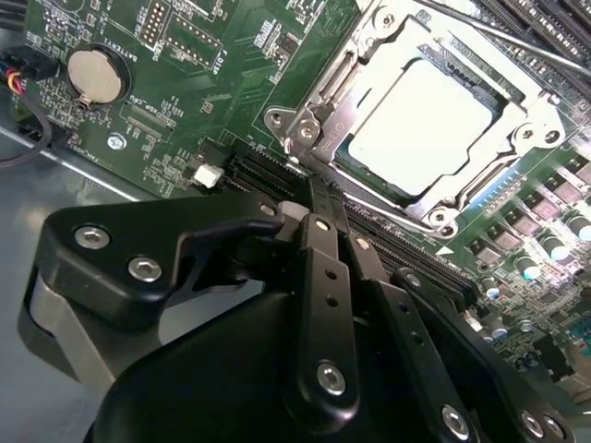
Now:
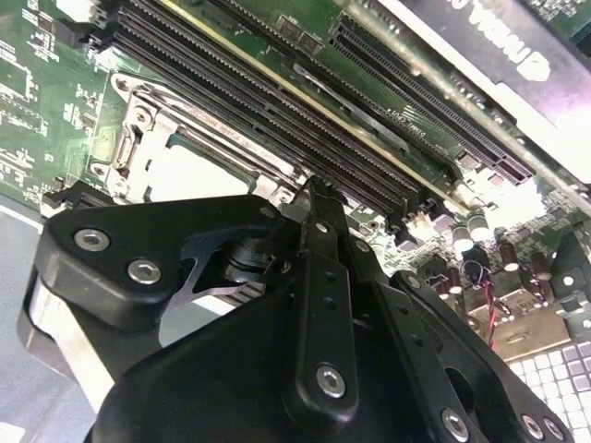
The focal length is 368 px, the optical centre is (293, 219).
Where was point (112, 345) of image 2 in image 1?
on the gripper
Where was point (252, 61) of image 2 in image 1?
out of view
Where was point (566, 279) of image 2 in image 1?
out of view
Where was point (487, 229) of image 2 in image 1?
out of view
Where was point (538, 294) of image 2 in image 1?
out of view
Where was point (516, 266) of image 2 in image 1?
out of view
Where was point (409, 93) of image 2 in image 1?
out of view
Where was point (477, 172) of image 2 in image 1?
out of view
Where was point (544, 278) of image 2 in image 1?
out of view
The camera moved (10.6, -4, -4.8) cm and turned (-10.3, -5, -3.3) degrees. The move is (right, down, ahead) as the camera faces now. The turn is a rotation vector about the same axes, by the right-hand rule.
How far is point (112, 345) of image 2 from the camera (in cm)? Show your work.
In image 1: it moves with the camera, so can't triangulate
Estimated depth ≈ 6.6 cm
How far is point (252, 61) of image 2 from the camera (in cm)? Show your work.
In image 1: out of view, so can't triangulate
Estimated depth ≈ 12.8 cm
